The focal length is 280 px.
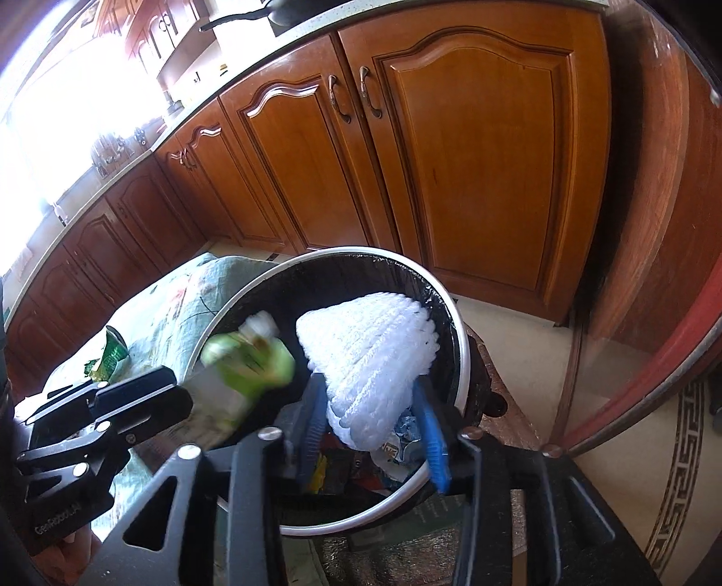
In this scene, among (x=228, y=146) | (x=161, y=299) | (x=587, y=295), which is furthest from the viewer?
(x=228, y=146)

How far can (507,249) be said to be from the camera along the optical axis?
542mm

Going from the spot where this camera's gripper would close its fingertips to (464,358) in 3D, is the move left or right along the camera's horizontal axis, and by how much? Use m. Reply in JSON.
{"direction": "right", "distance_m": 0.047}

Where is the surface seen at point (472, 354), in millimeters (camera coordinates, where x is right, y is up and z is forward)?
(60, -25, 148)

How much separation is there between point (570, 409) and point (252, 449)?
0.620 metres

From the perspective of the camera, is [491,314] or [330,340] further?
[491,314]

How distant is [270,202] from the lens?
33.39 inches

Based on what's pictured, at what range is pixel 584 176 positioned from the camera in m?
0.323

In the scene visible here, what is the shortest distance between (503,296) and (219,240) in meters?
1.385

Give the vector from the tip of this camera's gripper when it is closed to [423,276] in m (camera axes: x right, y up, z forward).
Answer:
(0.035, 0.057, 0.044)

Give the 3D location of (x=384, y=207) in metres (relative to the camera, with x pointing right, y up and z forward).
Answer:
(0.041, 0.241, 0.630)

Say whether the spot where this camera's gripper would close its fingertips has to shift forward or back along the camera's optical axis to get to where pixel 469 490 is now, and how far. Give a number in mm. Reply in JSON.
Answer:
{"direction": "back", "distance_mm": 70}

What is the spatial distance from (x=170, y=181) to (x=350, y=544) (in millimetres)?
1688

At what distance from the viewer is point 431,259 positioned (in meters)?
0.693

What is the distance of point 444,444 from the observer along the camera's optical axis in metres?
0.075

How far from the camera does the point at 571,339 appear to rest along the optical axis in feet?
1.907

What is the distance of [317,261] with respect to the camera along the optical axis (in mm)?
229

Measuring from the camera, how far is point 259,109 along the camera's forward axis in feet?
1.778

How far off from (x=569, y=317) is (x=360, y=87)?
750 millimetres

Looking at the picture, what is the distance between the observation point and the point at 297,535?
97 millimetres

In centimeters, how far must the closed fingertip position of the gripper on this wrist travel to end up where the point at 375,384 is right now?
1.0

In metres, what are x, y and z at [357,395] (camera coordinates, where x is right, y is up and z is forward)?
(-0.004, -0.037, 0.115)

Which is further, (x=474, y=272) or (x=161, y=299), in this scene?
(x=474, y=272)

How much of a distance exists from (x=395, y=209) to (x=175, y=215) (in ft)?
4.373

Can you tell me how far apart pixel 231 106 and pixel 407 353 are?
0.835 m

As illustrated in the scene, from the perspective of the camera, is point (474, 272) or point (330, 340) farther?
point (474, 272)

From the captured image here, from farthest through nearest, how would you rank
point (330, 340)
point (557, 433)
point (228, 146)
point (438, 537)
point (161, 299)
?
point (228, 146) → point (557, 433) → point (161, 299) → point (438, 537) → point (330, 340)
